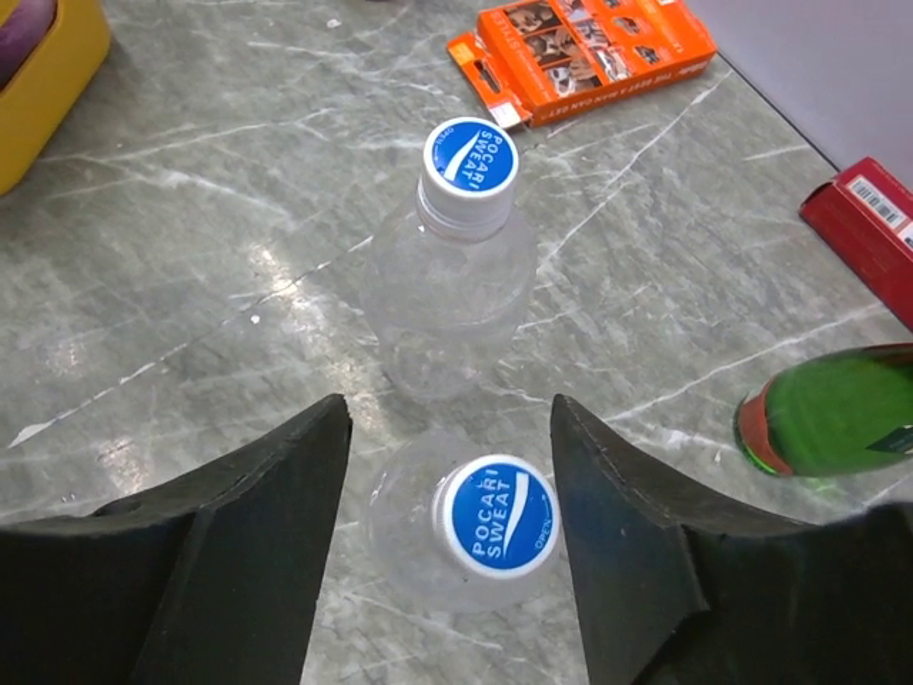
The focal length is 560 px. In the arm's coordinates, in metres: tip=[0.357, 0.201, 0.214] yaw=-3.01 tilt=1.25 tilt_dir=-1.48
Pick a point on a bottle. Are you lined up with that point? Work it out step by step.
Bottle: pixel (451, 257)
Spot straight below the gripper: (418, 490)
Offset right in the picture: about 0.003 m
Offset up in the picture: about 0.060 m
Picture right, in the arm's axes = (cos(yaw), sin(yaw)) = (cos(-3.01), sin(-3.01)) = (-0.991, -0.131)
Picture up, in the arm's axes = (-sin(yaw), cos(yaw)) = (0.131, -0.991)
Move = offset right * picture right + offset up * picture up = 0.003 * (-0.991, -0.131) + 0.060 * (0.131, -0.991) = (0.005, -0.060) m
Goal = tip + move = (0.357, 0.201) + (0.005, -0.060) = (0.362, 0.141) m
Length of the move = sqrt(0.005^2 + (-0.060)^2) = 0.060 m
Lined up (within 0.02 m)? 0.060 >= 0.02, so no
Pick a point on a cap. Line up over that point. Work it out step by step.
Cap: pixel (471, 160)
Spot straight below the gripper: (418, 490)
Offset right in the picture: about 0.005 m
Offset up in the picture: about 0.073 m
Picture right, in the arm's axes = (cos(yaw), sin(yaw)) = (cos(-3.01), sin(-3.01)) = (-0.991, -0.131)
Picture up, in the arm's axes = (-sin(yaw), cos(yaw)) = (0.131, -0.991)
Move = offset right * picture right + offset up * picture up = 0.005 * (-0.991, -0.131) + 0.073 * (0.131, -0.991) = (0.005, -0.073) m
Goal = tip + move = (0.357, 0.201) + (0.005, -0.073) = (0.362, 0.128) m
Length of the move = sqrt(0.005^2 + (-0.073)^2) = 0.073 m
Lined up before moving (within 0.02 m)? 0.073 >= 0.02, so no
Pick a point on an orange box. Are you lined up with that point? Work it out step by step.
Orange box: pixel (544, 60)
Spot straight below the gripper: (418, 490)
Offset right in the picture: about 0.083 m
Offset up in the picture: about 0.318 m
Picture right, in the arm's axes = (cos(yaw), sin(yaw)) = (cos(-3.01), sin(-3.01)) = (-0.991, -0.131)
Picture up, in the arm's axes = (-sin(yaw), cos(yaw)) = (0.131, -0.991)
Move = offset right * picture right + offset up * picture up = 0.083 * (-0.991, -0.131) + 0.318 * (0.131, -0.991) = (-0.041, -0.326) m
Goal = tip + move = (0.357, 0.201) + (-0.041, -0.326) = (0.316, -0.125) m
Length of the move = sqrt((-0.041)^2 + (-0.326)^2) = 0.329 m
Lined up (within 0.02 m)? 0.329 >= 0.02, so no
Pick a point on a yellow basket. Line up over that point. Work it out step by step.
Yellow basket: pixel (43, 92)
Spot straight below the gripper: (418, 490)
Offset right in the picture: about -0.248 m
Offset up in the picture: about 0.236 m
Picture right, in the arm's axes = (cos(yaw), sin(yaw)) = (cos(-3.01), sin(-3.01)) = (-0.991, -0.131)
Picture up, in the arm's axes = (-sin(yaw), cos(yaw)) = (0.131, -0.991)
Move = offset right * picture right + offset up * picture up = -0.248 * (-0.991, -0.131) + 0.236 * (0.131, -0.991) = (0.277, -0.201) m
Goal = tip + move = (0.357, 0.201) + (0.277, -0.201) = (0.634, 0.000) m
Length of the move = sqrt(0.277^2 + (-0.201)^2) = 0.342 m
Lined up before moving (within 0.02 m)? 0.342 >= 0.02, so no
